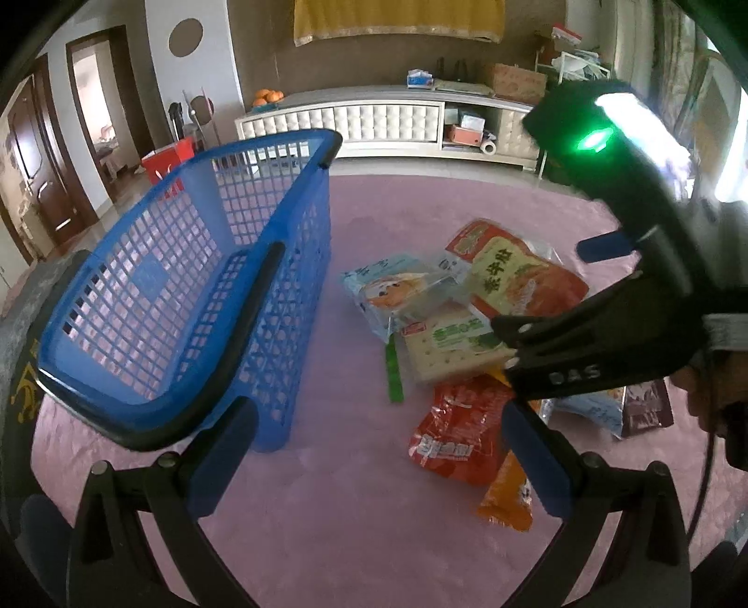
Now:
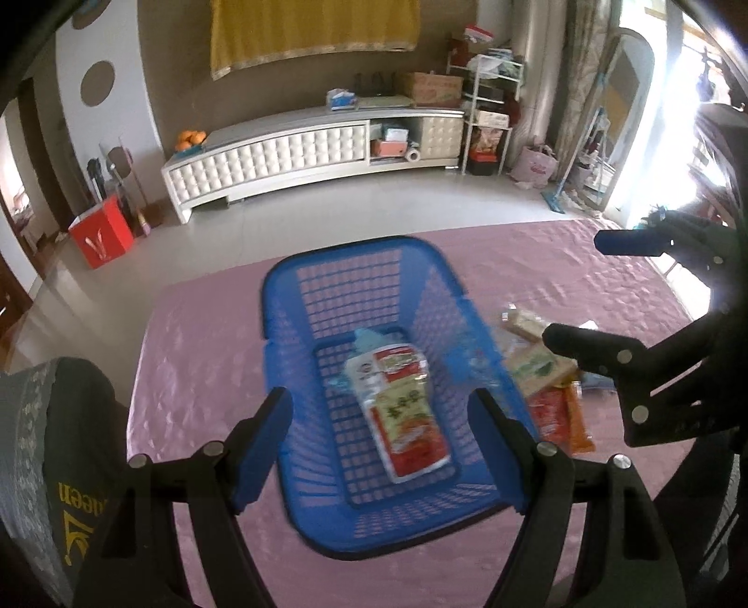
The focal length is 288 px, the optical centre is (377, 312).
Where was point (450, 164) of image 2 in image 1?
[528, 165]
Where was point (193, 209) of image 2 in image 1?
[261, 162]
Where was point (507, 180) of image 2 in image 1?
[586, 194]
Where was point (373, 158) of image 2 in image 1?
[446, 142]
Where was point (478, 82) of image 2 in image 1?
[562, 82]
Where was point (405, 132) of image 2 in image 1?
[481, 122]
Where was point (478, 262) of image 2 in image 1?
[469, 211]
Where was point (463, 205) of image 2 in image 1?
hidden
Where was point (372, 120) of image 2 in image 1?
[448, 103]
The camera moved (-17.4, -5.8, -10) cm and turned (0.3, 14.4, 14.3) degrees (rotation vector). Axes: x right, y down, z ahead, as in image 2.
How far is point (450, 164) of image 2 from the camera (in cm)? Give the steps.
In image 1: (528, 165)
Lens distortion: too large to triangulate
Depth ≈ 154.5 cm
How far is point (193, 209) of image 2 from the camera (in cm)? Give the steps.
In image 1: (261, 162)
Lens distortion: too large to triangulate
Depth ≈ 135.5 cm
